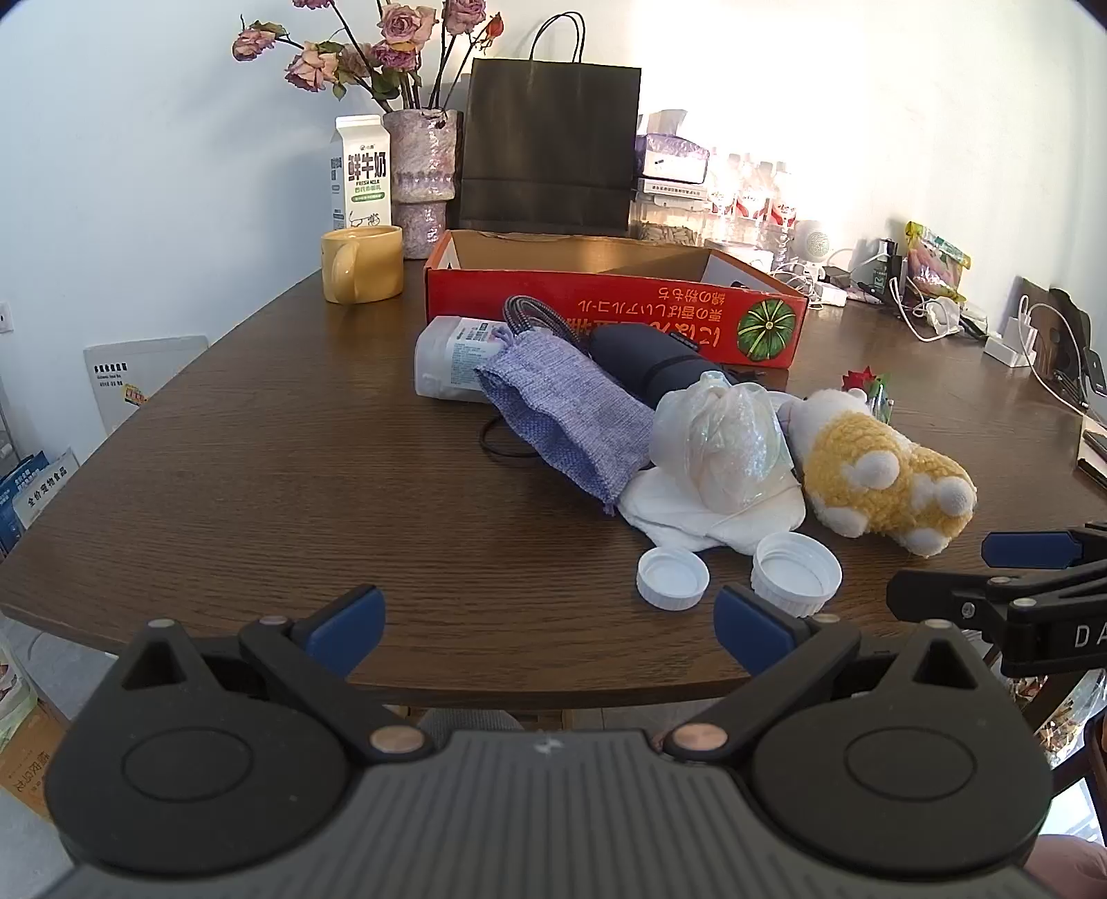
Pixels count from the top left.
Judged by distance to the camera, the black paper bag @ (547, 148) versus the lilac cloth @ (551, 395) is farther.
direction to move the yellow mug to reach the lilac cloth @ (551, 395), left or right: right
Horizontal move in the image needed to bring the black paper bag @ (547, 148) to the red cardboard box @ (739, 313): right.
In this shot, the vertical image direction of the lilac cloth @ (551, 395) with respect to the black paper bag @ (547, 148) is down.
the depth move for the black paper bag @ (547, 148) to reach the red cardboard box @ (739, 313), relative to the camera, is closer
